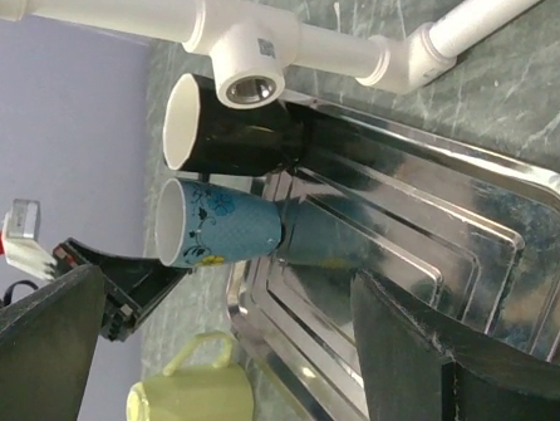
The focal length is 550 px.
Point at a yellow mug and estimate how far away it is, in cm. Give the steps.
Position in the image: (188, 404)
Edges: (128, 401), (249, 383)
Size in the image = √((249 - 128)² + (401 - 383)²) = 122 px
Real size ≈ 12.3 cm
Distance from the camera = focal length × real size / size in the image = 550 × 12.3 / 122 = 55.5 cm
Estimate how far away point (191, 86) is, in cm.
46.2
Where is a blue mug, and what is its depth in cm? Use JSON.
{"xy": [217, 228], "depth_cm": 48.0}
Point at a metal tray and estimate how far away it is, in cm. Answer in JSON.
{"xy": [413, 206], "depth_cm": 38.3}
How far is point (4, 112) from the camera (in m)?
0.829
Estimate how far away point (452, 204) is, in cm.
35.4
